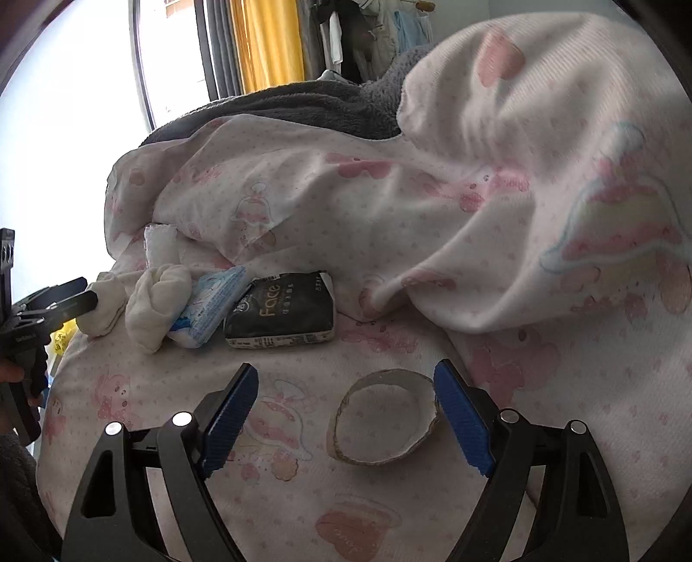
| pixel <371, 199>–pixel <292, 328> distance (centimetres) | 9.3 |
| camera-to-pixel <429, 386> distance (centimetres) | 12.8 |
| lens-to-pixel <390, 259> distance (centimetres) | 15.8 |
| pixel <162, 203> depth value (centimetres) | 28.8 |
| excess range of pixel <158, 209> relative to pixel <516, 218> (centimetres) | 20.1 |
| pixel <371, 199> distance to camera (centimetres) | 15.9 |
